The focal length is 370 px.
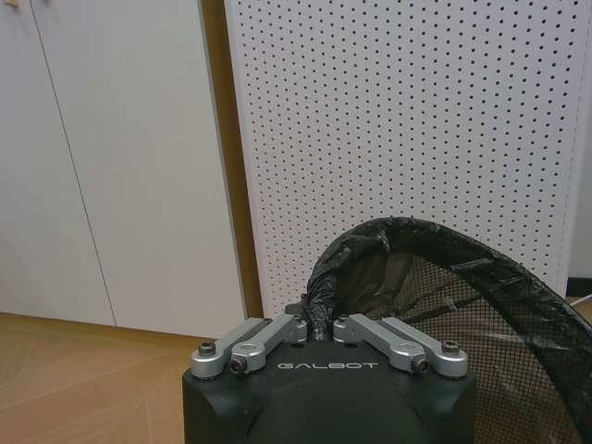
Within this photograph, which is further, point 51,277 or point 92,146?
point 51,277

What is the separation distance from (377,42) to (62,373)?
1.046m

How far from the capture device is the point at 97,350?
1.000 metres

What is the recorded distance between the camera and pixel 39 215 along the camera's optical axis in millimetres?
949

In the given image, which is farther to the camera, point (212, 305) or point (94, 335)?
point (94, 335)

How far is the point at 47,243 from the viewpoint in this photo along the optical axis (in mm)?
972

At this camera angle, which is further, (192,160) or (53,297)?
(53,297)

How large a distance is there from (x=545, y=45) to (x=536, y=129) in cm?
11.3

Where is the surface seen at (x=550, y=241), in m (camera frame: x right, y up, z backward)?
(0.399, -0.022, -0.571)

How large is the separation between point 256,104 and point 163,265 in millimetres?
451

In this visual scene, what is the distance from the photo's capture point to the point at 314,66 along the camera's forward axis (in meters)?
0.611

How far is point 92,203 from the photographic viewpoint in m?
0.878

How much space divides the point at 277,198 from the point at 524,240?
431 millimetres

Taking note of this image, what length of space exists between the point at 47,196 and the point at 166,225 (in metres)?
0.358

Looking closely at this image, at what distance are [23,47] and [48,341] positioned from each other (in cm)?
79.3

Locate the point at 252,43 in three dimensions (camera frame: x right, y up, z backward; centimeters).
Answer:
(-8.0, 32.3, -63.4)

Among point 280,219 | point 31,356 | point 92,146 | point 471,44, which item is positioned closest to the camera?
point 471,44

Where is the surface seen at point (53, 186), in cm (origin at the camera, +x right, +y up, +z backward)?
(-61.3, 10.4, -90.0)

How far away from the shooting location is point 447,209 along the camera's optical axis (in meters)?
0.609

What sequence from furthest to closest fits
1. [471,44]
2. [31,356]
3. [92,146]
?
1. [31,356]
2. [92,146]
3. [471,44]

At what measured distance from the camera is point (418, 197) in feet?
2.033

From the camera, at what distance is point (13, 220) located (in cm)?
98.3

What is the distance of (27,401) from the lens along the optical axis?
83.3 cm
